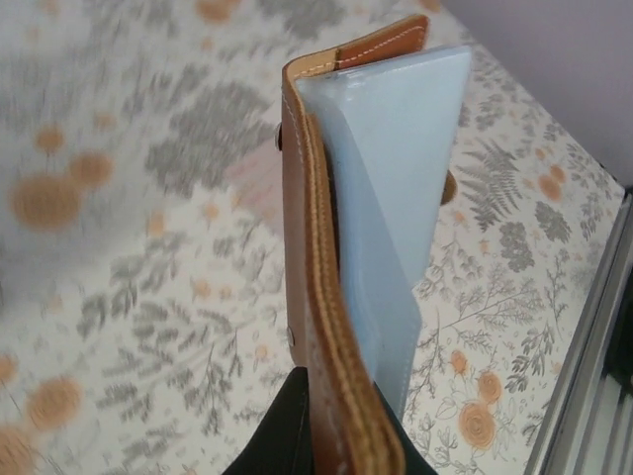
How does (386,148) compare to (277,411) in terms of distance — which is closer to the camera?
(277,411)

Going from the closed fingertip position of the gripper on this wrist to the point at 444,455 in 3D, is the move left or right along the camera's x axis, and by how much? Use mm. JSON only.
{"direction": "right", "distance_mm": 105}

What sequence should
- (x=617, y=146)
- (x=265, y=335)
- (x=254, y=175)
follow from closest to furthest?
(x=265, y=335), (x=254, y=175), (x=617, y=146)

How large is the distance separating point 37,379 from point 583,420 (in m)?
0.491

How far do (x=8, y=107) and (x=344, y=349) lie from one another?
0.380 metres

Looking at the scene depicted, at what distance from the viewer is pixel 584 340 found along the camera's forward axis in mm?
484

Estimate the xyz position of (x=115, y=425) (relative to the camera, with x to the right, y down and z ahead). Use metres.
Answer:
(-0.130, 0.121, 0.276)

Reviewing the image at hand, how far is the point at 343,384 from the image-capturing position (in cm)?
6.5

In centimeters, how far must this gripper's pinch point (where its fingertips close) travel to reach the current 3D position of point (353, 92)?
6.9

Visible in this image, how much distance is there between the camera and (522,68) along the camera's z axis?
0.718 m

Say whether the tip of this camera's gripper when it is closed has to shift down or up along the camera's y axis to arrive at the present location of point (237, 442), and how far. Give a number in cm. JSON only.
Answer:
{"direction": "down", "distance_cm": 11.0}

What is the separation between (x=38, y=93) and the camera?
348mm

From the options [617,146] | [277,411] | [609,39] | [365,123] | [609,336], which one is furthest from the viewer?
[617,146]

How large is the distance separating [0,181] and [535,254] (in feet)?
1.760

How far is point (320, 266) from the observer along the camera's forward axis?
7.7 cm

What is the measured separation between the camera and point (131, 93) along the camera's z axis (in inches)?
15.04

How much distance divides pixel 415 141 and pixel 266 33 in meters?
0.422

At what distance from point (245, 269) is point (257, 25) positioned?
0.296 meters

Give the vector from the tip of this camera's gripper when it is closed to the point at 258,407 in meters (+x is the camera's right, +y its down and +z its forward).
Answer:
(-0.046, 0.091, 0.221)

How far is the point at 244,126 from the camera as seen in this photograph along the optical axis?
1.370 ft

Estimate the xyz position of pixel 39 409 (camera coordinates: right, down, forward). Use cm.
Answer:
(-17.1, 10.6, 26.4)

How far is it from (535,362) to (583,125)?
48.0 cm

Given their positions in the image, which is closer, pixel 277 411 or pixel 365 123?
pixel 277 411

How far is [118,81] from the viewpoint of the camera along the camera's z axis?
1.252 ft

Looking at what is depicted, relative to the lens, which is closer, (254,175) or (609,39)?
(254,175)

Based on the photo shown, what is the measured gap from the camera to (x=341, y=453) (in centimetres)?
6.2

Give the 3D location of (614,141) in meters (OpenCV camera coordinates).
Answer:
(0.499, -0.161, 0.701)
